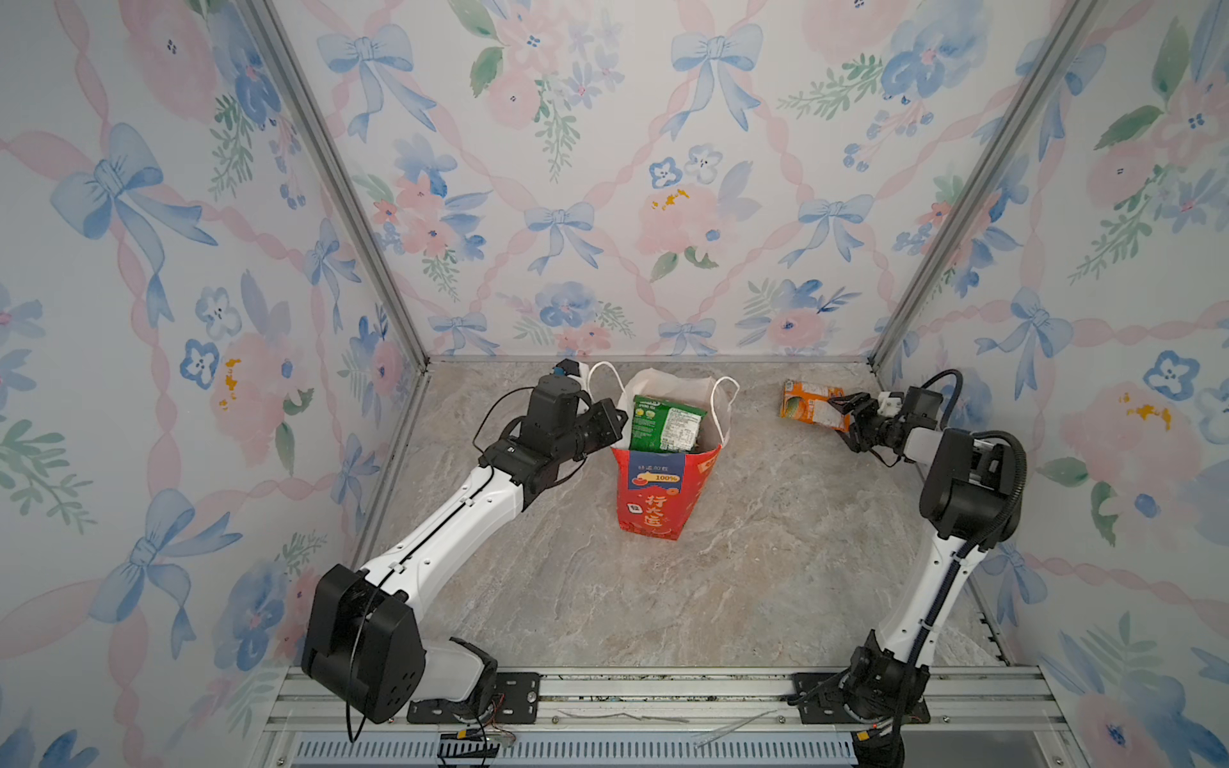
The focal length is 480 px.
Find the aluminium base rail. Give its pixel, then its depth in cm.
(591, 718), 74.0 cm
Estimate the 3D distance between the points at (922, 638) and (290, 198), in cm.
115.8
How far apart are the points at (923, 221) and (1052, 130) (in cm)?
23.4
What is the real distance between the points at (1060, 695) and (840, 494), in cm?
43.3
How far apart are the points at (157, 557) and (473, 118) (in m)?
0.785
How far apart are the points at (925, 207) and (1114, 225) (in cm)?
33.8
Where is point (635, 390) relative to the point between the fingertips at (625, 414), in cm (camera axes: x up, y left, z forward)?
4.2, -2.0, 5.2
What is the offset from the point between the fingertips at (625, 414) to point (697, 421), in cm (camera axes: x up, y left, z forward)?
-1.2, -12.1, -1.0
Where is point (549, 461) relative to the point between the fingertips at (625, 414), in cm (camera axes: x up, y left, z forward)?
-5.7, 9.6, -20.8
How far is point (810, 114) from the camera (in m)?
0.837
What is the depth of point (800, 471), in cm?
102.7
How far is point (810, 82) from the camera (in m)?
0.802
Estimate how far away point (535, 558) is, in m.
0.900
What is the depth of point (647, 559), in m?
0.901
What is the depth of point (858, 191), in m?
0.939
